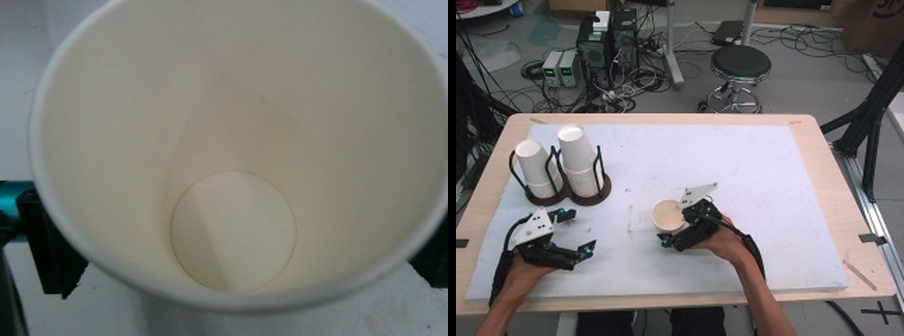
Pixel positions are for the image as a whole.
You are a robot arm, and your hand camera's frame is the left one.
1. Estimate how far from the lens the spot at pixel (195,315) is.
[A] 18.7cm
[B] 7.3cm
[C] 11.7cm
[C]
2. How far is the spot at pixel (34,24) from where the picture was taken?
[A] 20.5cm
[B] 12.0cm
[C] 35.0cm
[A]
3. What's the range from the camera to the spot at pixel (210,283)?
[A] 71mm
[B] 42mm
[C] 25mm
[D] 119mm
[D]
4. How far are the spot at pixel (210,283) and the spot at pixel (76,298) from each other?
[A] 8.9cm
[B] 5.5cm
[B]
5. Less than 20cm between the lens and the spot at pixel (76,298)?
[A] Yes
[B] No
[A]
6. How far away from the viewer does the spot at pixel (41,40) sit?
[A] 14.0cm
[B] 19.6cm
[B]
